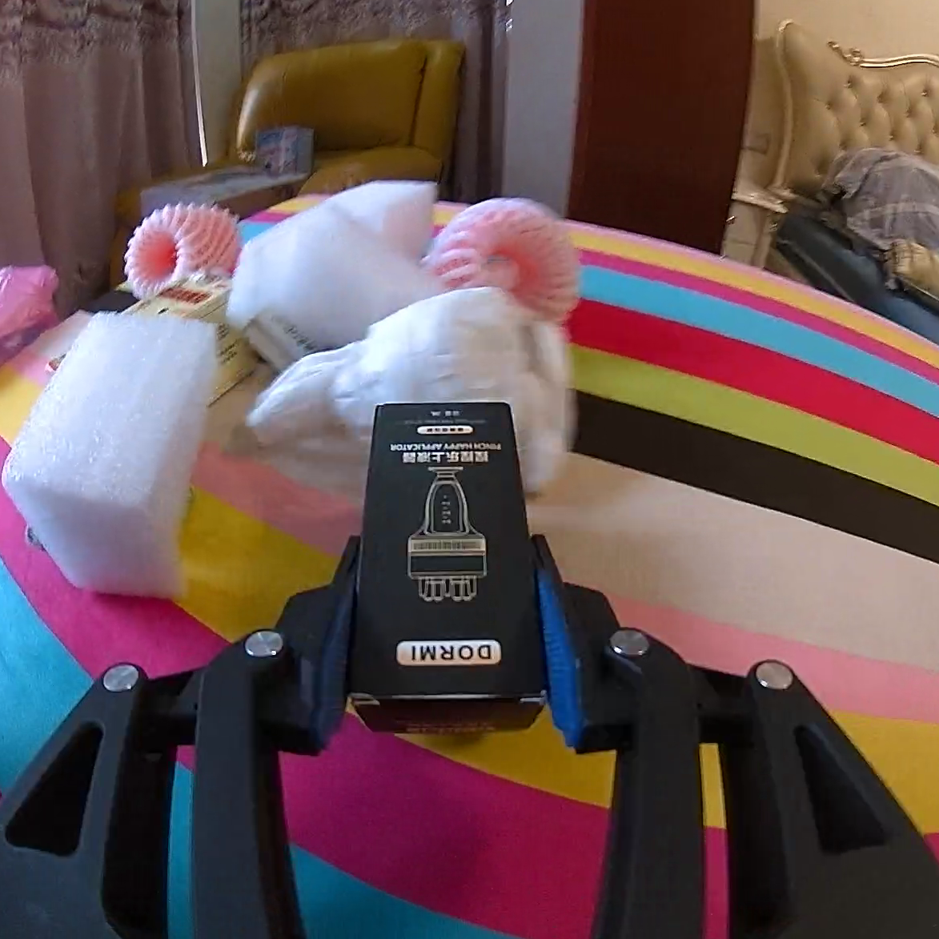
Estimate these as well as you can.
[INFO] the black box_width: 1.4 in
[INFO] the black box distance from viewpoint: 3.5 in
